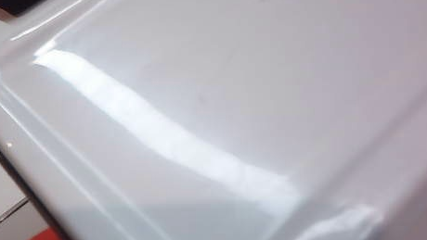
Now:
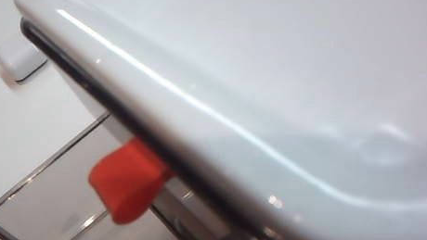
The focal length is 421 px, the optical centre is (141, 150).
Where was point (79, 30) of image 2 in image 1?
[13, 133]
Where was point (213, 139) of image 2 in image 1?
out of view
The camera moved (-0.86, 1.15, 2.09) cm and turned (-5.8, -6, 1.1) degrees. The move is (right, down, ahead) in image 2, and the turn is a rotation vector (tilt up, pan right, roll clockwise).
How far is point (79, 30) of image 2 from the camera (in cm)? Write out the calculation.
In image 1: (13, 133)
Lens distortion: small
Without the rotation = (13, 133) rotated by (5.8, 6, -1.1) degrees = (58, 93)
Disparity in y = 93 - 30 = 63 px
Pixels from centre = 93 - 150 = -57 px
Depth = (focal length * move down - pixels from centre * move ahead) / disparity = (421 * 1.15 - (-57) * 2.09) / 63 = (484.15 - (-119.13)) / 63 = 603.28 / 63 = 9.6 cm
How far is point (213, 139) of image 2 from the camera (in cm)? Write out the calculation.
In image 1: out of view, so can't triangulate
Depth by eye ≈ 6.1 cm
